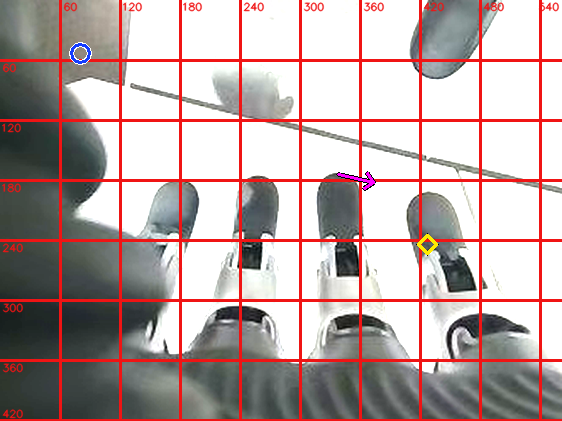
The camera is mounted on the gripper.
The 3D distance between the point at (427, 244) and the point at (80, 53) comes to 598 mm.
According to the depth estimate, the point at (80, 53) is 605 mm from the camera.
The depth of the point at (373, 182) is 439 mm.
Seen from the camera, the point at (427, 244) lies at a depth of 116 mm.
